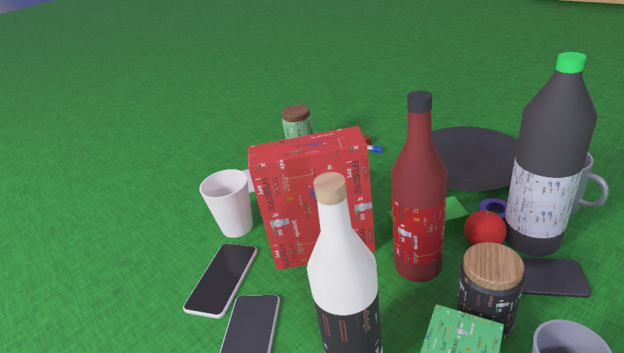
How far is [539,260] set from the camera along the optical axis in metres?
0.636

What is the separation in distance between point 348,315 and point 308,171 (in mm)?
228

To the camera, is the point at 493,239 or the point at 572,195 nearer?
the point at 572,195

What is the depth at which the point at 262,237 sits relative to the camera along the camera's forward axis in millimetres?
781

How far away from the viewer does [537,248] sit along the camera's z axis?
64.4 cm

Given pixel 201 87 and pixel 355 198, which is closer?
pixel 355 198

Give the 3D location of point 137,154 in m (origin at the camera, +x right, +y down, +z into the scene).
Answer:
(-0.480, -0.062, 1.130)

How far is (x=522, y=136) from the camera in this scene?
578 mm

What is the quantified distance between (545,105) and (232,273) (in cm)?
54.0

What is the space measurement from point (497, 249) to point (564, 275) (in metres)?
0.171

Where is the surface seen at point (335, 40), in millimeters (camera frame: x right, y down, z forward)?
(100, -570, 1710)

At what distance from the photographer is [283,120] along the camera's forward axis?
0.908 m

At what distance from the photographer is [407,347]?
55.9cm

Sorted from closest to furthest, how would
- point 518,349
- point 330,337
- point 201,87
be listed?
point 330,337
point 518,349
point 201,87

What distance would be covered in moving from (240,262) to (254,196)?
0.201 metres

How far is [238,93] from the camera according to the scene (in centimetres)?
138.8

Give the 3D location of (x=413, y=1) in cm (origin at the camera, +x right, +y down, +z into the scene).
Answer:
(50.6, -87.7, 204.8)

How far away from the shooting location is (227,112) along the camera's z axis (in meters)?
1.273

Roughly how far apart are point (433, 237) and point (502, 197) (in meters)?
0.267

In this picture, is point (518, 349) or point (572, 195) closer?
point (518, 349)

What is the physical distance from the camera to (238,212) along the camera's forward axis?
29.75 inches

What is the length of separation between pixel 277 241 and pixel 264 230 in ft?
0.434

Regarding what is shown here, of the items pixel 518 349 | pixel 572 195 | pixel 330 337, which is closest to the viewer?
pixel 330 337
